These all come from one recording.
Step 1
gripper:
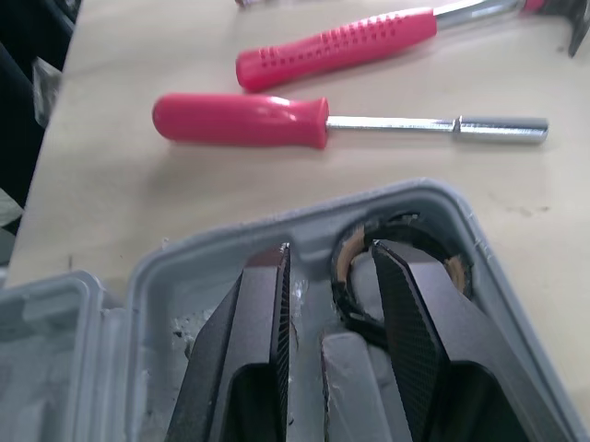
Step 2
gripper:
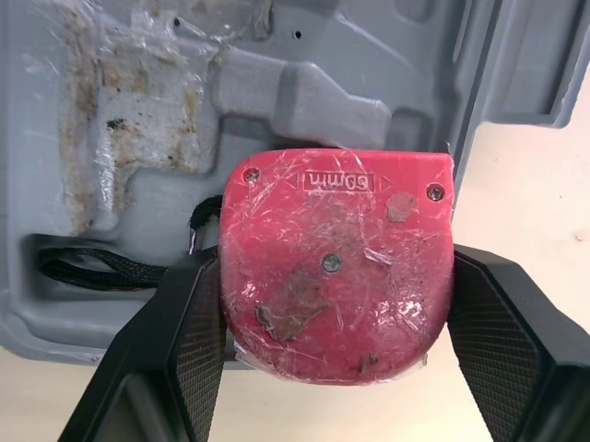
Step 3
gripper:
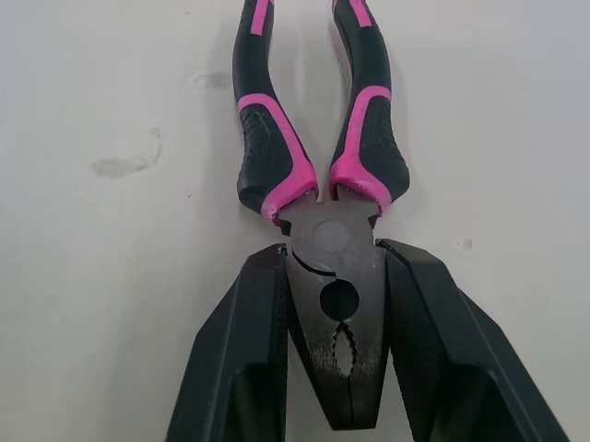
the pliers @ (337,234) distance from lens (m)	0.09
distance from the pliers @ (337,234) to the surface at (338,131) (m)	0.06
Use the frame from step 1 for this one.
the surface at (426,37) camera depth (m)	0.19
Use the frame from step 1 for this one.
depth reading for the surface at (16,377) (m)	0.14
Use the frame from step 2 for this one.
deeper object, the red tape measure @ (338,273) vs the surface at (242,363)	surface at (242,363)
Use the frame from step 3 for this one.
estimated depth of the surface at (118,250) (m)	0.11
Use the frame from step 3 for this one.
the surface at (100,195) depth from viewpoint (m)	0.12
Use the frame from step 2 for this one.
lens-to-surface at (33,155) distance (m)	0.09
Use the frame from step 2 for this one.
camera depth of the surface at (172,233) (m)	0.11
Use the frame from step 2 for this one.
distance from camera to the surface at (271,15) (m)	0.10
